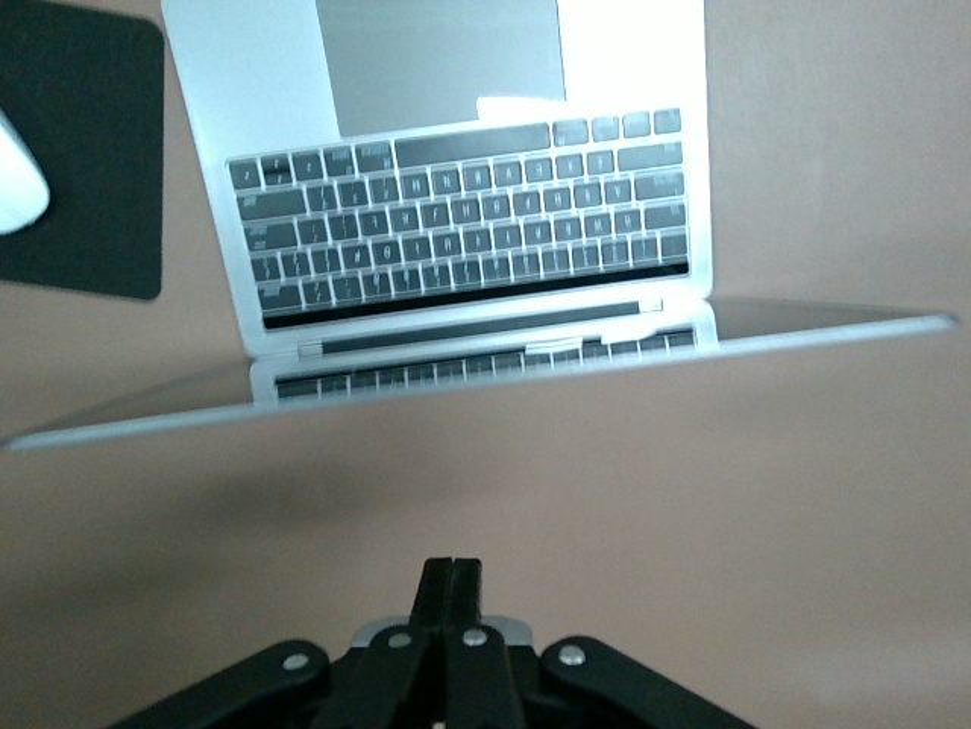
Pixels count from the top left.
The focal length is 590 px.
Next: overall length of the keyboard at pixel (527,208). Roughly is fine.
I'd put the keyboard at pixel (527,208) at 0.27 m.

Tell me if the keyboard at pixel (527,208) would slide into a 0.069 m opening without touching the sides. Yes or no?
no

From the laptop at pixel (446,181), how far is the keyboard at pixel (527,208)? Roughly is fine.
Just about 0.05 m.

